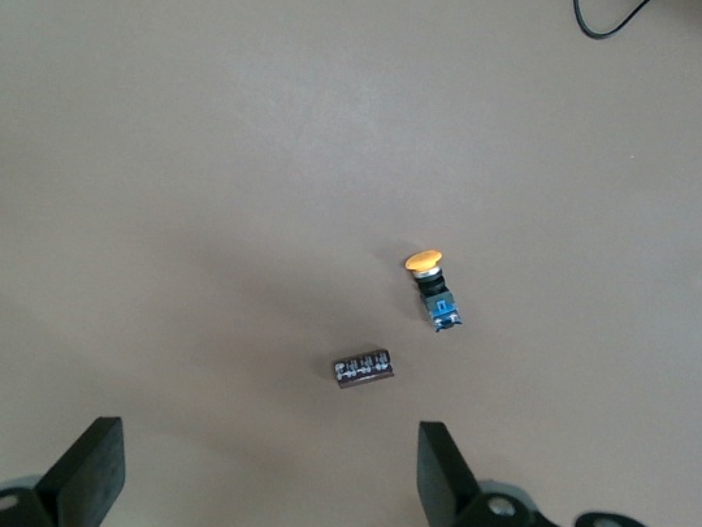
<question>How far are you from the orange-yellow button at (425,260)? Measure from the fingertips. In centimetres, please.</question>
<answer>37.8</answer>
